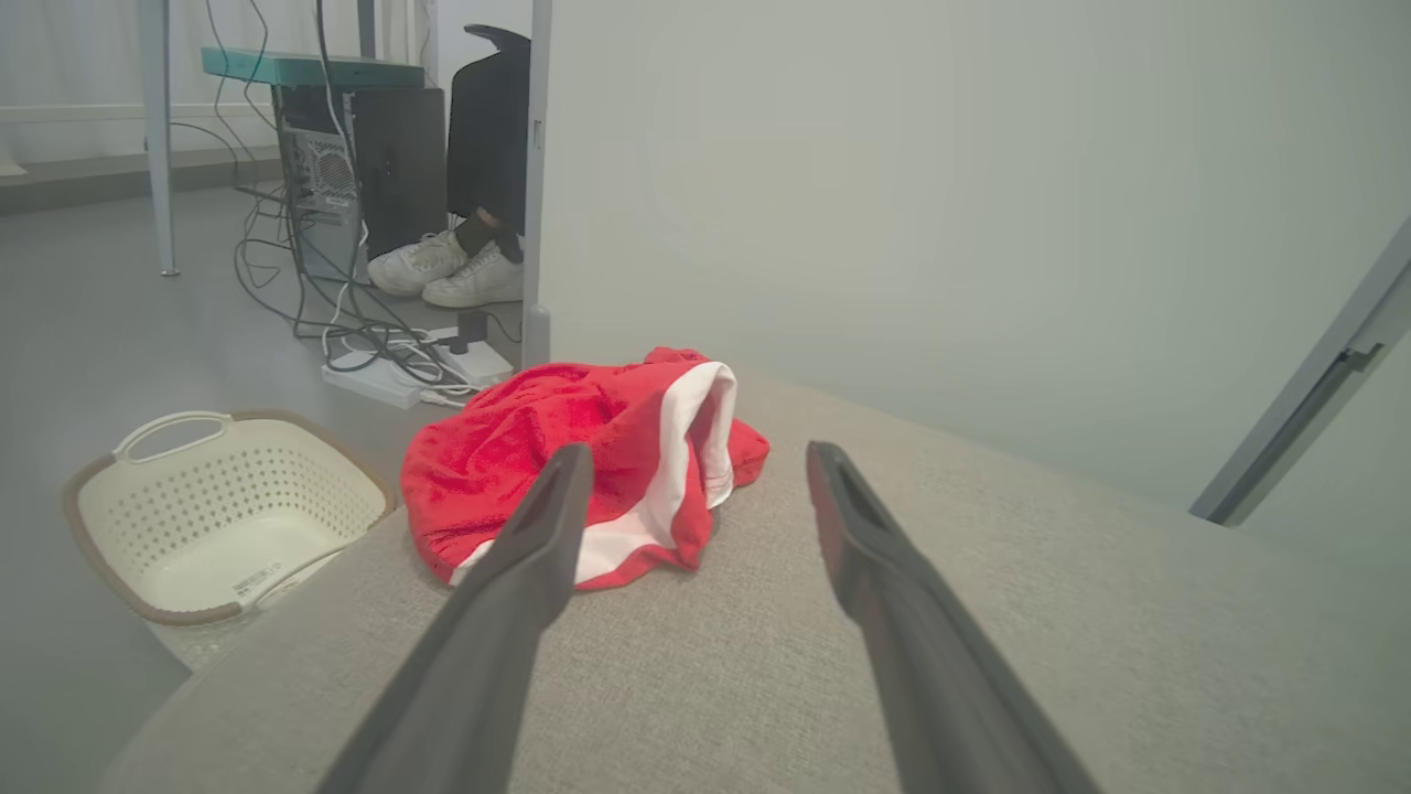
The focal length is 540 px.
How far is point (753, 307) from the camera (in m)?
0.734
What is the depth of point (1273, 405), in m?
0.580
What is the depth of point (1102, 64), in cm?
51.1
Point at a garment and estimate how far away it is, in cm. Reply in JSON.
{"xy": [648, 411], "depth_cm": 25.3}
